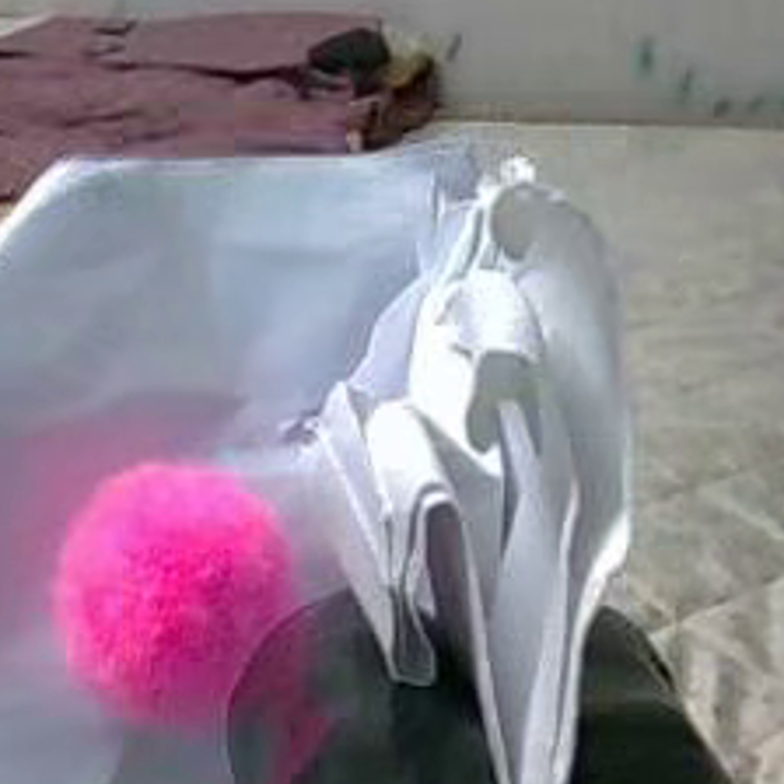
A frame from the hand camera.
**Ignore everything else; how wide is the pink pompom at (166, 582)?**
1.8 cm.

